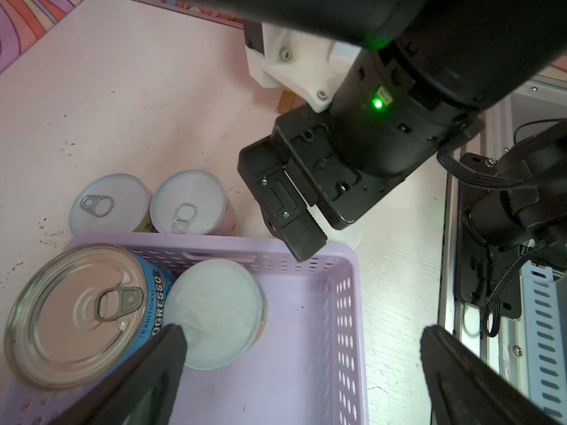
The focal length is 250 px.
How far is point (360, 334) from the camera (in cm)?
19.5
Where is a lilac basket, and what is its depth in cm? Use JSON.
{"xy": [330, 257], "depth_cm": 22.8}
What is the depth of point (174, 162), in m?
0.345
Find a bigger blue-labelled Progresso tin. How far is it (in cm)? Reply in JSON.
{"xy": [74, 314], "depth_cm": 16.8}
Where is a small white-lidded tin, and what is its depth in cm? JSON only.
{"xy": [214, 314], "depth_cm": 19.1}
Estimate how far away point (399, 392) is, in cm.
25.1
